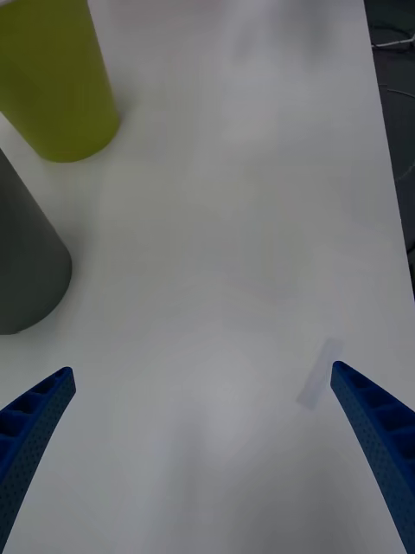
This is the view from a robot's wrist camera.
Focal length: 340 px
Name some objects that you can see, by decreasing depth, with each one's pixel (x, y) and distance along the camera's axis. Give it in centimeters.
1. yellow-green cup: [55, 91], 44.1 cm
2. dark gray cup: [35, 265], 37.3 cm

